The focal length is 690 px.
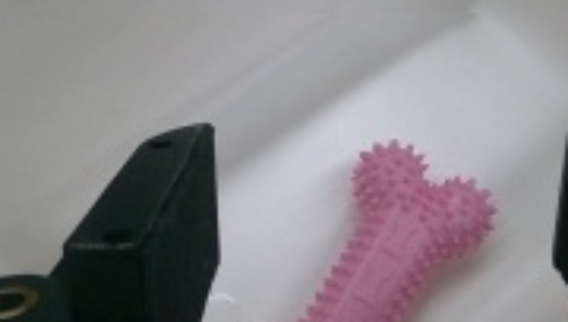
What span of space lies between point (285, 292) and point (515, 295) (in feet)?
0.300

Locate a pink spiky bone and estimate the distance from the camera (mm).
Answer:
(364,295), 240 mm

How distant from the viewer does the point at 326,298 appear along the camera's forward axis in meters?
0.242

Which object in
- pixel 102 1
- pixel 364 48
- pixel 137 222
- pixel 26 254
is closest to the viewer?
pixel 137 222

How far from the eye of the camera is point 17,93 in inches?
8.99

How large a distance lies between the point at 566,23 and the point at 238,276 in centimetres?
18.0

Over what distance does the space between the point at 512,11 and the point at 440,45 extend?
3.8 centimetres

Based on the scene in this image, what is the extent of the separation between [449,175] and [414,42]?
67 mm

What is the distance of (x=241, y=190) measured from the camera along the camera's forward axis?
0.286m

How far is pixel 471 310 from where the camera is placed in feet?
0.874

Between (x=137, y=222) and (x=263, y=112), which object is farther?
(x=263, y=112)

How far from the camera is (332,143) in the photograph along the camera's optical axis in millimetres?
296

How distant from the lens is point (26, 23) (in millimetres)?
214

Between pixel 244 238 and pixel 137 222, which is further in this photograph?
pixel 244 238

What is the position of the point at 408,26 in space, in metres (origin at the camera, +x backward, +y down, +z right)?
(-0.319, -0.063, 0.059)

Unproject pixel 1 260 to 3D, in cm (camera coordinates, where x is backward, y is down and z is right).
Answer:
(-24.4, 3.4, -9.8)

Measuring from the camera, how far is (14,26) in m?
0.211

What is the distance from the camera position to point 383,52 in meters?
0.314
